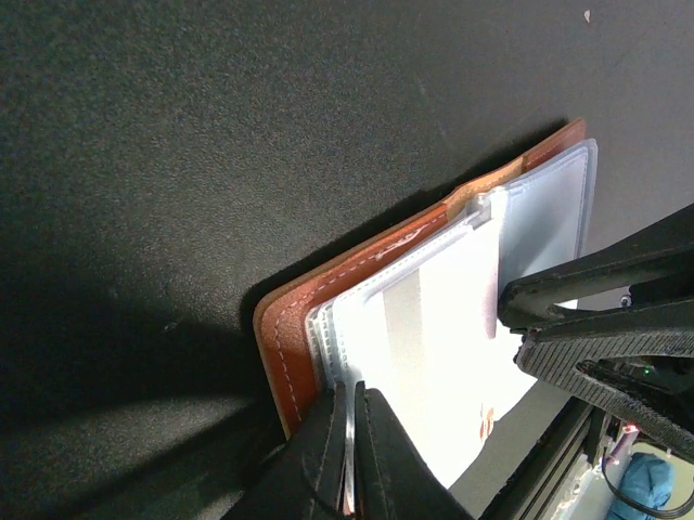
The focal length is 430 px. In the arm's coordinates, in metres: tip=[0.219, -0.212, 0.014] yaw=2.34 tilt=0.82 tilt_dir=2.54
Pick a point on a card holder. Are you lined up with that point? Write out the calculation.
Card holder: pixel (293, 371)
Spot straight below the gripper: (350, 410)
Error right in the image ~ -0.012 m
Error up in the image ~ 0.013 m
Image right, in the arm's axes = (cos(yaw), sin(yaw)) = (cos(2.34), sin(2.34)) = (-0.696, 0.718)
Image up, in the arm's axes = (-sin(yaw), cos(yaw)) = (-0.718, -0.696)
Move = error right * image right + error up * image up = -0.012 * (-0.696, 0.718) + 0.013 * (-0.718, -0.696) = (-0.001, -0.018) m
Target = tip + move = (0.219, -0.212) + (-0.001, -0.018) = (0.218, -0.230) m
Length of the move = sqrt((-0.001)**2 + (-0.018)**2) = 0.018 m
Lined up (within 0.02 m)? 0.018 < 0.02, so yes
